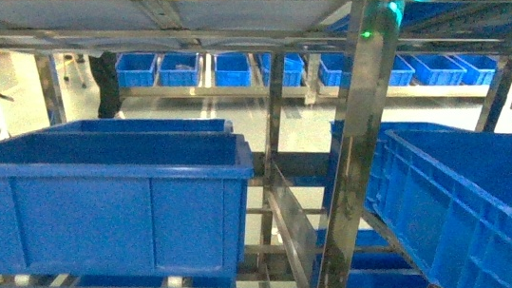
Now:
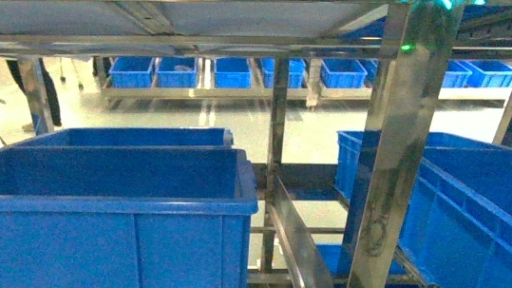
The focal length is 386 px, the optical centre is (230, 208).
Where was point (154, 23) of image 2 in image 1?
[166, 18]
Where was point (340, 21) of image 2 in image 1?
[321, 16]
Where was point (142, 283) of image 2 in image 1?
[154, 241]
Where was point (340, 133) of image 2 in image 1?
[332, 123]
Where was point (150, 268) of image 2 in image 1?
[162, 227]
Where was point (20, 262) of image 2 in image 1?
[51, 222]
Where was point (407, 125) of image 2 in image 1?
[367, 99]
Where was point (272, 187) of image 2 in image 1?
[269, 174]
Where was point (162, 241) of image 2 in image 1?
[173, 203]
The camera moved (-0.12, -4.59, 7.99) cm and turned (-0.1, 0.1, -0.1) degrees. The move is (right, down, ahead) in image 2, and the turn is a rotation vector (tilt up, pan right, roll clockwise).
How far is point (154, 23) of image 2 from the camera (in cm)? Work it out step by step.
Match in image 1: (166, 18)
Lens distortion: small
With the camera's turn undone = (166, 18) rotated by (0.1, -0.1, 0.1) degrees = (166, 17)
Shift in x = 166 − 154 = 12 px
Pixels from centre = 166 − 230 = -64 px
Depth = (focal length × move right − pixels from centre × move ahead) ÷ shift = (386 × (-0.12) − (-64) × 7.99) ÷ 12 = (-46.32 − (-511.36)) ÷ 12 = 465.04 ÷ 12 = 38.8 cm
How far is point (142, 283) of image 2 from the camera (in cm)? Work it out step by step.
Match in image 1: (154, 241)
Lens distortion: small
With the camera's turn undone = (154, 241) rotated by (0.1, -0.1, 0.1) degrees = (153, 240)
Shift in y = 240 − 283 = -43 px
Pixels from centre = 240 − 208 = 32 px
Depth = (focal length × move down − pixels from centre × move ahead) ÷ shift = (386 × (-4.59) − 32 × 7.99) ÷ (-43) = (-1771.74 − 255.68) ÷ (-43) = -2027.42 ÷ (-43) = 47.1 cm
